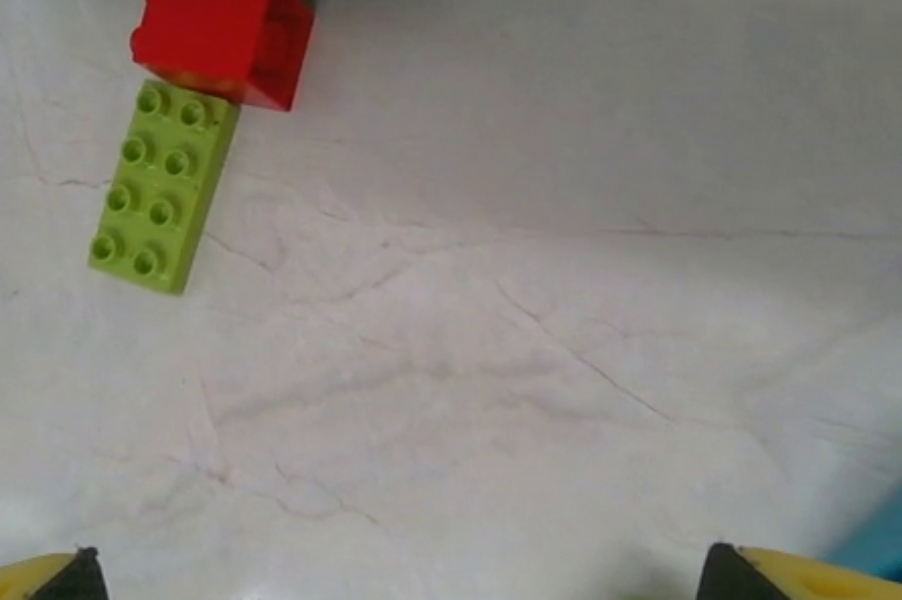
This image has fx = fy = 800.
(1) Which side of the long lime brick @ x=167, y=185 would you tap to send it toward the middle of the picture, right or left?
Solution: Left.
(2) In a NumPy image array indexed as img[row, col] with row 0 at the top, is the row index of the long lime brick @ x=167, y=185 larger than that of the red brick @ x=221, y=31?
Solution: Yes.
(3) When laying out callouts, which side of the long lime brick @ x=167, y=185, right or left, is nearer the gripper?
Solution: Right.
